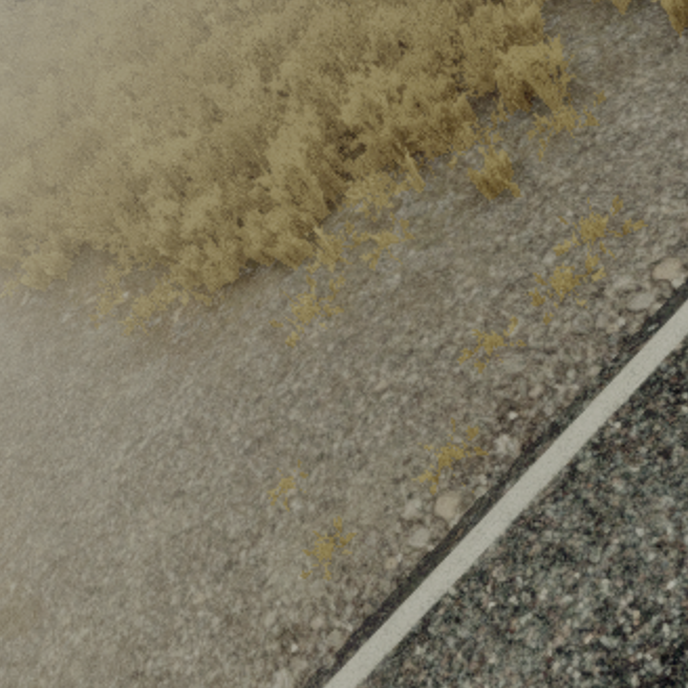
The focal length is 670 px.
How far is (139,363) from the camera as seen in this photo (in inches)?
292

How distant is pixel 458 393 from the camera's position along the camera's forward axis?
4449mm

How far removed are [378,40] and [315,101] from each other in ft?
3.00

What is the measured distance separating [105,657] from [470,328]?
3.59m

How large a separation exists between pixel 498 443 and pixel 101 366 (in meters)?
5.21

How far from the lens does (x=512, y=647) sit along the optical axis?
3.03m

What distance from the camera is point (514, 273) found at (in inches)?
188

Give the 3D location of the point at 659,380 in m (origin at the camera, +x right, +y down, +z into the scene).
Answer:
(1.72, 0.20, 3.45)

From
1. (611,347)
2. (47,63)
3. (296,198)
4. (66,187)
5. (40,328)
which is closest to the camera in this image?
(611,347)

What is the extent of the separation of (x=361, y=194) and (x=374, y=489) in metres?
3.13

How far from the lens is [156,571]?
5.16m

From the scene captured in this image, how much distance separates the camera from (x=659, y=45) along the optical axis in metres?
5.29

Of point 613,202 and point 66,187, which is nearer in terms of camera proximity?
point 613,202

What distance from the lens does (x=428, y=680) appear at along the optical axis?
320 cm

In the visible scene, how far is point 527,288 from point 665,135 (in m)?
1.45

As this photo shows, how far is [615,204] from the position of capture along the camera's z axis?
4528mm

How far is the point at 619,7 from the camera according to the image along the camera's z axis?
5.73 metres

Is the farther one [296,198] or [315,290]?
[296,198]

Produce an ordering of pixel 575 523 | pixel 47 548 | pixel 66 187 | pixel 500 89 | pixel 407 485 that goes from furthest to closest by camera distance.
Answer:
pixel 66 187, pixel 47 548, pixel 500 89, pixel 407 485, pixel 575 523

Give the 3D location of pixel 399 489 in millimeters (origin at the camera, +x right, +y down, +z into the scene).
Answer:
(373, 960, 4263)

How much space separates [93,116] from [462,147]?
7293mm

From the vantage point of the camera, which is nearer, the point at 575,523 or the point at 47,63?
the point at 575,523

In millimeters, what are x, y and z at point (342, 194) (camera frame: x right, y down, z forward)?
(52, -1388, 6934)
